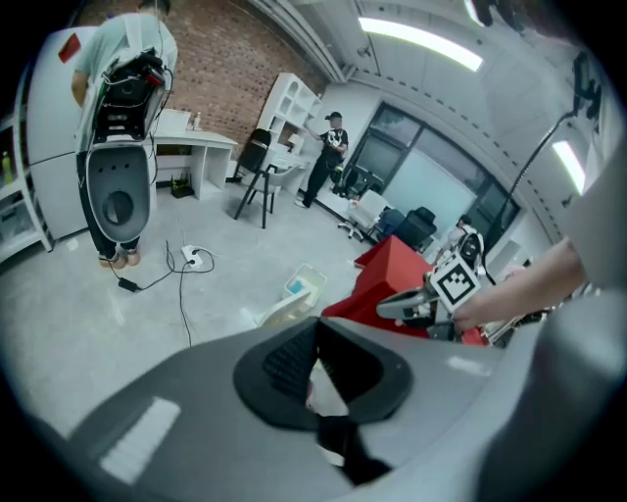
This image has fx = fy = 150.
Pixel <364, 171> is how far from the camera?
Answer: 2.89 m
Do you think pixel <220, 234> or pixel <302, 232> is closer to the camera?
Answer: pixel <220, 234>
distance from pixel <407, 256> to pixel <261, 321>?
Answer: 0.71 m
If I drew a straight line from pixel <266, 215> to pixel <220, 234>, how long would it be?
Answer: 0.75 m
